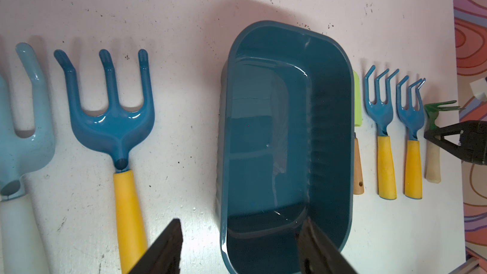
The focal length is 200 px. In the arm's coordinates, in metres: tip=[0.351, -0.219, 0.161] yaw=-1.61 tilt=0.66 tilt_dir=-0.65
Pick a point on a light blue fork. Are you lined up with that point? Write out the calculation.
Light blue fork: at (13, 156)
Spot straight below the gripper: (188, 172)
Offset right in the picture ≈ -0.145 m
Offset up in the picture ≈ 0.026 m
Picture right, in the arm's axes = (cos(yaw), sin(yaw)) = (cos(-1.61), sin(-1.61)) = (-0.039, -0.999)
Picture up, in the arm's axes = (-sin(yaw), cos(yaw)) = (0.999, -0.039)
Move = offset right × picture right + offset up × picture up = -0.145 × (-0.039, -0.999) + 0.026 × (0.999, -0.039) = (0.032, 0.144) m
New position = tip + move = (0.351, -0.219) + (0.032, 0.144) = (0.383, -0.075) m
Length of the move = √(0.032² + 0.144²) = 0.148 m
Lined up (within 0.02 m)? 0.148 ≥ 0.02, so no
